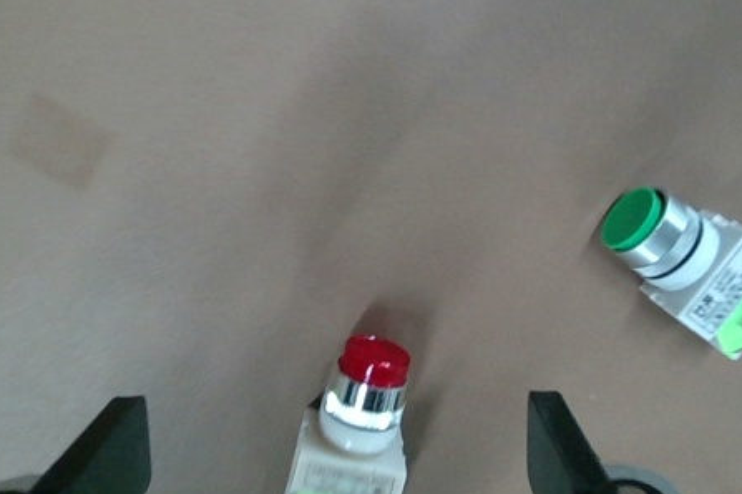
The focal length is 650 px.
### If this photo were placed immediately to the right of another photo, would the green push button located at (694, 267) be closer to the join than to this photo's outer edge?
no

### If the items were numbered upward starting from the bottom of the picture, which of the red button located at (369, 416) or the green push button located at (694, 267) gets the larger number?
the green push button

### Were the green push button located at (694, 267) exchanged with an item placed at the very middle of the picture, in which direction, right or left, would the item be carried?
right

